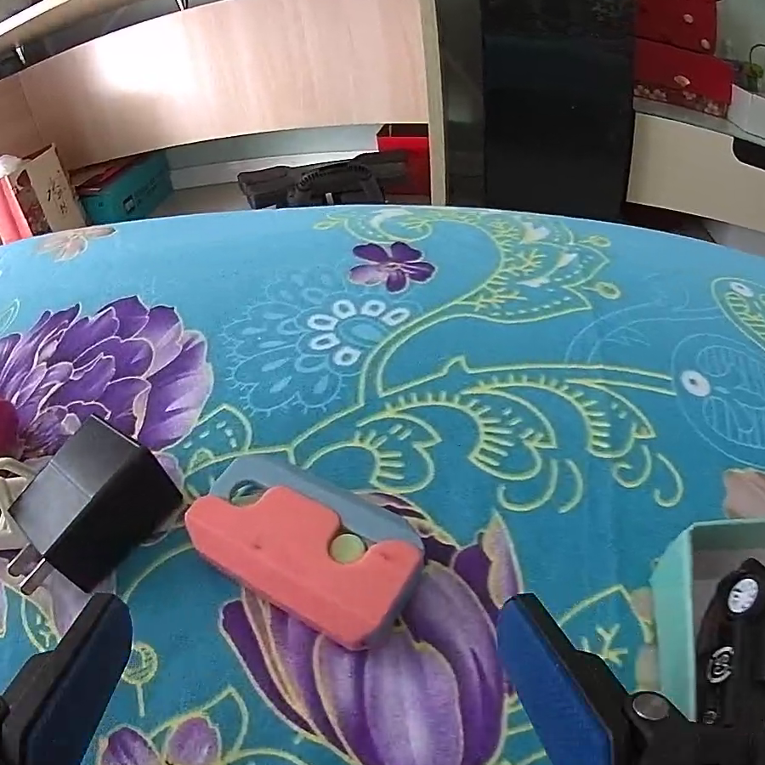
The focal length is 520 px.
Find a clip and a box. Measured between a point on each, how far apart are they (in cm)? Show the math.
Clip: at (329, 556), depth ≈ 14.4 cm
Box: at (116, 191), depth ≈ 128.2 cm
Offset in the image plane ≈ 97.5 cm
Depth offset = 128.2 − 14.4 = 113.8 cm
Distance = √(offset in the image plane² + depth offset²) = √(97.5² + 113.8²) = 149.9 cm
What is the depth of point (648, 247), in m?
0.238
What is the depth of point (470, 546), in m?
0.159
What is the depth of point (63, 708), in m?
0.073
